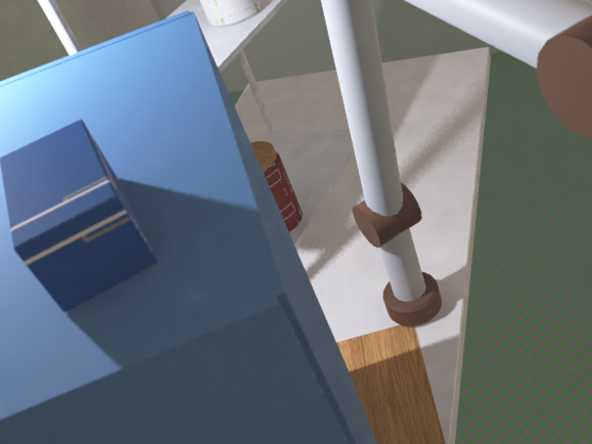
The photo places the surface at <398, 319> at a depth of 868 millimetres.
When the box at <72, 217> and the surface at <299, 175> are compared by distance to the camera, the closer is the box at <72, 217>.
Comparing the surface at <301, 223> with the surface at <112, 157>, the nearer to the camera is the surface at <112, 157>.
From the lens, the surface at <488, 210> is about 1967 millimetres away.
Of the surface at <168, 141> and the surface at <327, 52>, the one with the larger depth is the surface at <327, 52>.
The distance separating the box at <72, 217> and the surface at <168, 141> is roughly 122 millimetres.
